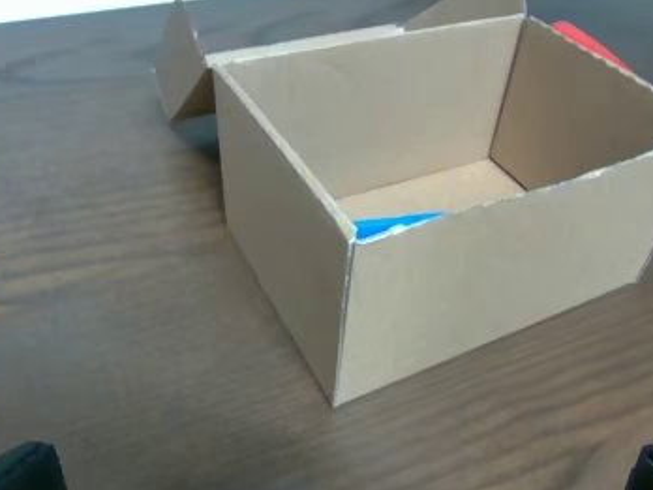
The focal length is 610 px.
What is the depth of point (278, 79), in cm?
31.4
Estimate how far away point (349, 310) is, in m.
0.23
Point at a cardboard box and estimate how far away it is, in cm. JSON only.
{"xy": [451, 113], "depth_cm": 37.8}
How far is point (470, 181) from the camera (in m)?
0.40
